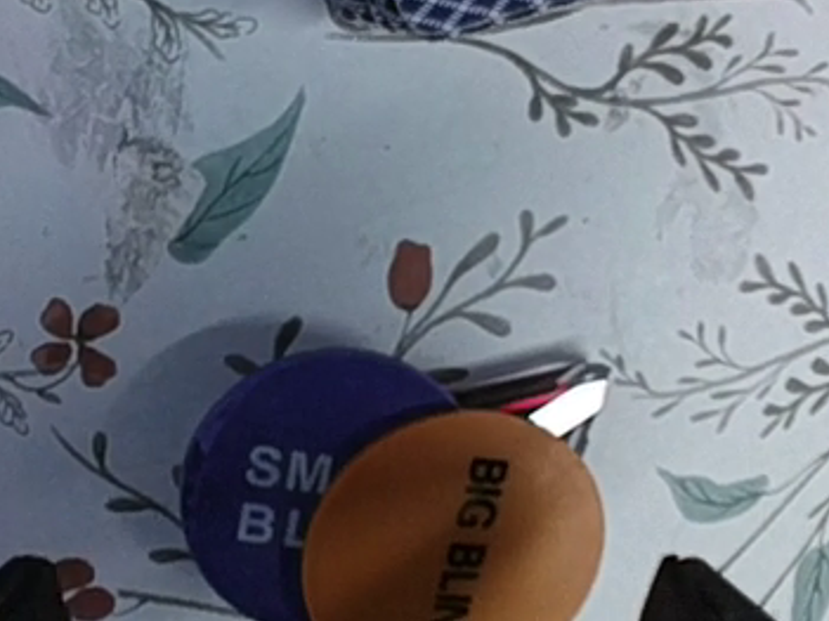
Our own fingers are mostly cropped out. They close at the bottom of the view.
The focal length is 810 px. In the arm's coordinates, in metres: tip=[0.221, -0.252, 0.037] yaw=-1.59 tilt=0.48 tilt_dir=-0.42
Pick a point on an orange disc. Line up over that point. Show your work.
Orange disc: at (457, 541)
Where the gripper would land: (333, 556)
Gap right in the picture: about 0.018 m
Gap up in the picture: about 0.000 m
Picture right, in the arm's axes = (cos(yaw), sin(yaw)) = (cos(-1.59), sin(-1.59)) = (-0.019, -1.000)
Picture up, in the arm's axes = (-sin(yaw), cos(yaw)) = (1.000, -0.019)
Move = gap right * picture right + gap up * picture up = 0.018 * (-0.019, -1.000) + 0.000 * (1.000, -0.019) = (0.000, -0.018) m
New position = tip + move = (0.221, -0.252) + (0.000, -0.018) = (0.221, -0.270) m
Distance to move = sqrt(0.000^2 + (-0.018)^2) = 0.018 m
Lined up to begin with (within 0.02 m)? 0.018 < 0.02, so yes
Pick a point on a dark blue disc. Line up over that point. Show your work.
Dark blue disc: at (272, 445)
Where the gripper would land: (333, 556)
Gap right in the picture: about -0.008 m
Gap up in the picture: about 0.016 m
Picture right, in the arm's axes = (cos(yaw), sin(yaw)) = (cos(-1.59), sin(-1.59)) = (-0.019, -1.000)
Picture up, in the arm's axes = (-sin(yaw), cos(yaw)) = (1.000, -0.019)
Move = gap right * picture right + gap up * picture up = -0.008 * (-0.019, -1.000) + 0.016 * (1.000, -0.019) = (0.016, 0.008) m
New position = tip + move = (0.221, -0.252) + (0.016, 0.008) = (0.237, -0.244) m
Distance to move = sqrt(0.016^2 + 0.008^2) = 0.018 m
Lined up to begin with (within 0.02 m)? 0.018 < 0.02, so yes
